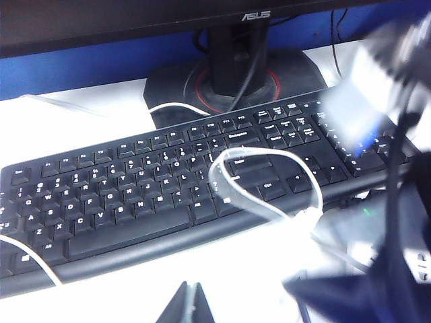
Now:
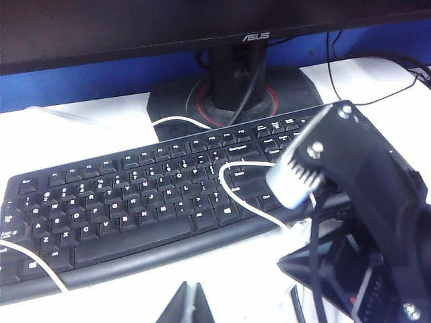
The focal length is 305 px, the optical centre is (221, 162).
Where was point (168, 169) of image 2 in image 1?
[165, 157]
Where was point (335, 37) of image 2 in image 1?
[340, 16]
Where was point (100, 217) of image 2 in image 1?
[94, 207]
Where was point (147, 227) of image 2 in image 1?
[143, 218]
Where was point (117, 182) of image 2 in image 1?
[112, 171]
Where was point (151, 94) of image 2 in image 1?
[147, 80]
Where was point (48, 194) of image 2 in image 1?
[41, 184]
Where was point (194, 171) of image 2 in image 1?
[193, 159]
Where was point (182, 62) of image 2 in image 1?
[180, 45]
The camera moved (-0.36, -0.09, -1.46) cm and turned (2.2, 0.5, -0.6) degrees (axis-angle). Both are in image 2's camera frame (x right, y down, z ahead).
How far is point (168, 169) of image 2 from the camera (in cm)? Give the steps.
Match in image 1: (165, 157)
Lens distortion: small
Without the rotation = (165, 157) rotated by (-2.2, -0.5, 0.6) degrees = (162, 168)
Parallax in x = 162 - 168 = -6 px, too small to triangulate
Estimated depth: about 34.7 cm
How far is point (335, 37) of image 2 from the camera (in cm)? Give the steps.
Match in image 1: (340, 16)
Lens distortion: small
Without the rotation = (340, 16) rotated by (-2.2, -0.5, 0.6) degrees = (336, 32)
Parallax in y = 32 - 37 = -5 px, too small to triangulate
Estimated depth: about 52.9 cm
